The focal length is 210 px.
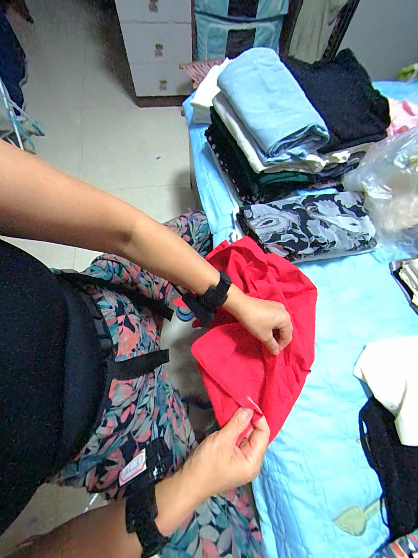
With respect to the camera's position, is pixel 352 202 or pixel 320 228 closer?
pixel 320 228

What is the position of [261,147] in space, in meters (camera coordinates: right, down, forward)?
(0.119, -0.297, 0.466)

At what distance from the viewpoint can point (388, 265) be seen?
54.7 centimetres

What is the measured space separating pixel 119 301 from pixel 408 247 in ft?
2.308

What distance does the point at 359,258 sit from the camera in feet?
1.823

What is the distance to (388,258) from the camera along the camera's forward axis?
55.2 centimetres

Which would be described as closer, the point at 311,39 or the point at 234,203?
the point at 234,203

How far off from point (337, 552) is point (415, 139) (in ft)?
2.517

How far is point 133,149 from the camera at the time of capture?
1361 mm

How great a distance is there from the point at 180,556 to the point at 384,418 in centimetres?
41.9

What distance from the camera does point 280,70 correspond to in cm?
48.1

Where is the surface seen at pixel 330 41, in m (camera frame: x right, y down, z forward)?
(0.910, -1.773, 1.537)

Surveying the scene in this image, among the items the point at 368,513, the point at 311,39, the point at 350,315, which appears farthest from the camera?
the point at 311,39

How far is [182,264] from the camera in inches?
12.64

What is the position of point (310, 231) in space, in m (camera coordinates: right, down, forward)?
(0.231, -0.109, 0.471)

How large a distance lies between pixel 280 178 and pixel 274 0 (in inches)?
63.52

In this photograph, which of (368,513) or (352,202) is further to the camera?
(352,202)

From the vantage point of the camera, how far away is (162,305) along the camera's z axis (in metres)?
0.550

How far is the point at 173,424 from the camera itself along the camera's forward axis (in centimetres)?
42.8

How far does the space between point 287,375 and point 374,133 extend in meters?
0.638

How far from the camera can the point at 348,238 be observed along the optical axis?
1.604 ft

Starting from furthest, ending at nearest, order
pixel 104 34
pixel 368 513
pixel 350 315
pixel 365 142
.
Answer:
pixel 104 34 → pixel 365 142 → pixel 350 315 → pixel 368 513

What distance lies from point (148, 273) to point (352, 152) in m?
0.634
